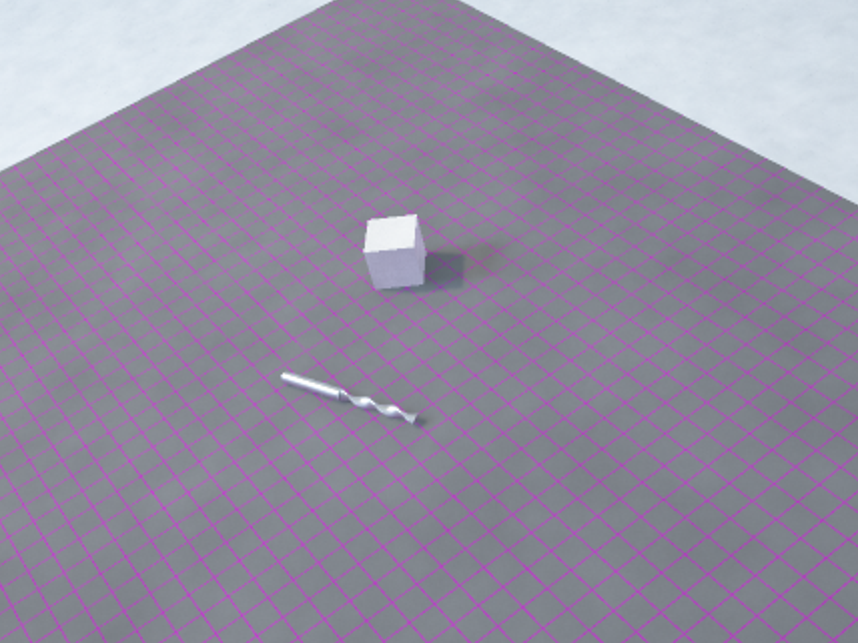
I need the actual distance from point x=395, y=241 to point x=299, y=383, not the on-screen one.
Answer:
0.08 m
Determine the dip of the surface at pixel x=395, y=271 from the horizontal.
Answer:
90 degrees
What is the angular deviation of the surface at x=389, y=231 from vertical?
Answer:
90 degrees
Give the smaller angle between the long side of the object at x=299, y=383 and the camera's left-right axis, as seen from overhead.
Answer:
30 degrees
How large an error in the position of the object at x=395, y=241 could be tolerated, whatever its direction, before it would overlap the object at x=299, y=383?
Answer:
0.06 m
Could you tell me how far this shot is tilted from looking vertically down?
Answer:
47 degrees
